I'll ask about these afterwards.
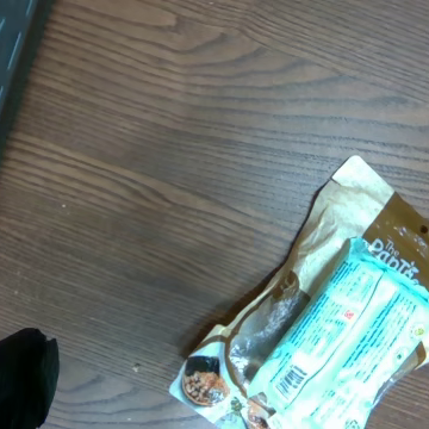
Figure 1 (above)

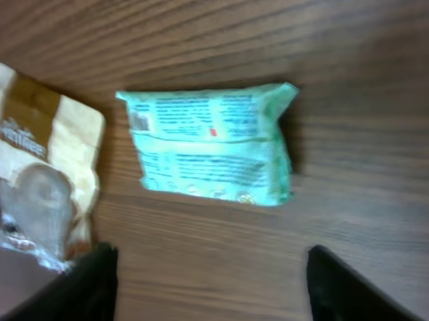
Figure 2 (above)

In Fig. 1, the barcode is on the right.
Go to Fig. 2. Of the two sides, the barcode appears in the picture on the left.
